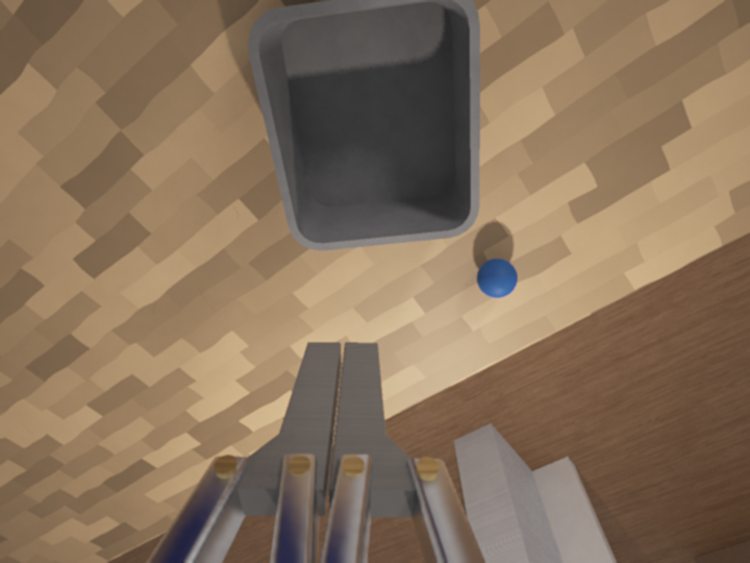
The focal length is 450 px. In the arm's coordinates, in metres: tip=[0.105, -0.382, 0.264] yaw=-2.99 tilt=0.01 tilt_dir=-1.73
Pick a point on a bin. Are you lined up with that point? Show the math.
Bin: pixel (372, 118)
Going straight down, the gripper lands at: (366, 129)
Gap right in the image ≈ 0.005 m
Gap up in the image ≈ 0.009 m
Image right, in the arm's axes = (cos(yaw), sin(yaw)) = (cos(-2.99), sin(-2.99)) = (-0.989, -0.151)
Image up, in the arm's axes = (-sin(yaw), cos(yaw)) = (0.151, -0.989)
Move = gap right × image right + gap up × image up = 0.005 × (-0.989, -0.151) + 0.009 × (0.151, -0.989) = (-0.004, -0.010) m
Target = tip + move = (0.105, -0.382) + (-0.004, -0.010) = (0.101, -0.392) m
Length of the move = √((-0.004)² + (-0.010)²) = 0.011 m
Lined up (within 0.02 m)? 0.011 < 0.02, so yes
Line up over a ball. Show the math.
Ball: pixel (497, 277)
Going straight down, the gripper lands at: (366, 129)
Gap right in the image ≈ 0.126 m
Gap up in the image ≈ -0.129 m
Image right, in the arm's axes = (cos(yaw), sin(yaw)) = (cos(-2.99), sin(-2.99)) = (-0.989, -0.151)
Image up, in the arm's axes = (-sin(yaw), cos(yaw)) = (0.151, -0.989)
Move = gap right × image right + gap up × image up = 0.126 × (-0.989, -0.151) + (-0.129) × (0.151, -0.989) = (-0.144, 0.109) m
Target = tip + move = (0.105, -0.382) + (-0.144, 0.109) = (-0.039, -0.273) m
Length of the move = √((-0.144)² + 0.109²) = 0.181 m
Lined up already (within 0.02 m)? 0.181 ≥ 0.02, so no
